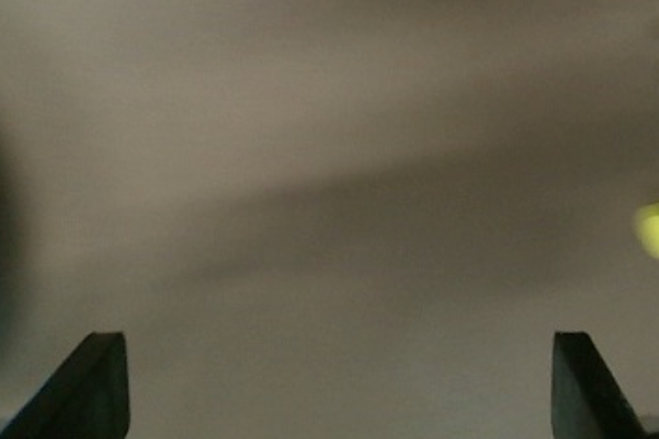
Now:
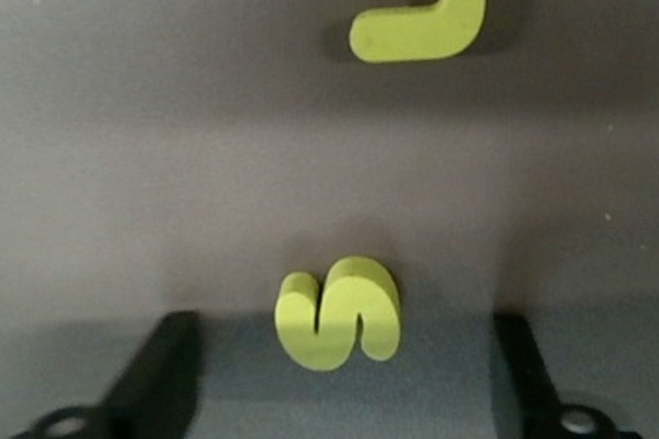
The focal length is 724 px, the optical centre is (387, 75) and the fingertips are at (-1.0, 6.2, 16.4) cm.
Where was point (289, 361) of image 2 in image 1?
[647, 256]
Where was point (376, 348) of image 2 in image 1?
out of view
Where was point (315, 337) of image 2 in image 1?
out of view
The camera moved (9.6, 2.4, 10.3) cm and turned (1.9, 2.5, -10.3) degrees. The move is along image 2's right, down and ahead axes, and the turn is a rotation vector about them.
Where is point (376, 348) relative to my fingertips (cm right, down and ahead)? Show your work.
Same point in image 1: out of view, so can't triangulate
Depth by eye ≈ 14.5 cm
Right of the camera = (x − centre x) × depth ÷ focal length = (376 − 387) × 14.5 ÷ 724 = -0.2 cm
Down from the camera = (y − centre y) × depth ÷ focal length = (348 − 75) × 14.5 ÷ 724 = 5.5 cm
From the fingertips = (right, down, depth) − fingertips = (-0.2, 5.5, 14.5) − (-1.0, 6.2, 16.4) = (0.8, -0.7, -1.9) cm
Between the fingers? yes
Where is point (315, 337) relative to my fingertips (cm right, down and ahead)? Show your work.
Same point in image 1: out of view, so can't triangulate
Depth by eye ≈ 14.5 cm
Right of the camera = (x − centre x) × depth ÷ focal length = (315 − 387) × 14.5 ÷ 724 = -1.4 cm
Down from the camera = (y − centre y) × depth ÷ focal length = (337 − 75) × 14.5 ÷ 724 = 5.2 cm
From the fingertips = (right, down, depth) − fingertips = (-1.4, 5.2, 14.5) − (-1.0, 6.2, 16.4) = (-0.4, -1.0, -1.9) cm
Between the fingers? maybe
